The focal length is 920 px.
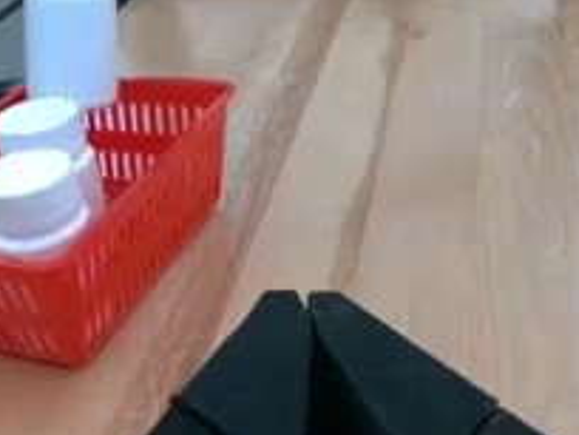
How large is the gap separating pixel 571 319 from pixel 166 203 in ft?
0.541

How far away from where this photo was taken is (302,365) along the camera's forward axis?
8.4 cm

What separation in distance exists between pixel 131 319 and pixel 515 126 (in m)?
0.222

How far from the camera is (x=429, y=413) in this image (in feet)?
0.243

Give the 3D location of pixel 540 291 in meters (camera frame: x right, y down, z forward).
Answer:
(0.093, 0.027, 0.355)

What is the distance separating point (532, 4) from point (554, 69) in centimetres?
10.6

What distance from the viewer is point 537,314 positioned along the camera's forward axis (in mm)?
344

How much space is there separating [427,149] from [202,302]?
5.98 inches

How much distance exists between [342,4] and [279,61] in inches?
3.95

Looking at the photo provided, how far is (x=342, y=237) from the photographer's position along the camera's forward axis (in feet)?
1.318

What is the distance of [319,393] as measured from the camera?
88 mm

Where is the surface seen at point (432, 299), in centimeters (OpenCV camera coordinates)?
(5.4, 3.1, 35.9)

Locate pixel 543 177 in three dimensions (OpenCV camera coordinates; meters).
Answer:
(0.113, -0.018, 0.425)

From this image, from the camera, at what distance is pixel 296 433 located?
7.1 cm

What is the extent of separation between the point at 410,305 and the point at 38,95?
18.3 cm

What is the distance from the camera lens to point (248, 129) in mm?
502

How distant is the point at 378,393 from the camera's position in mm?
78

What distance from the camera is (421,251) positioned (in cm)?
38.5
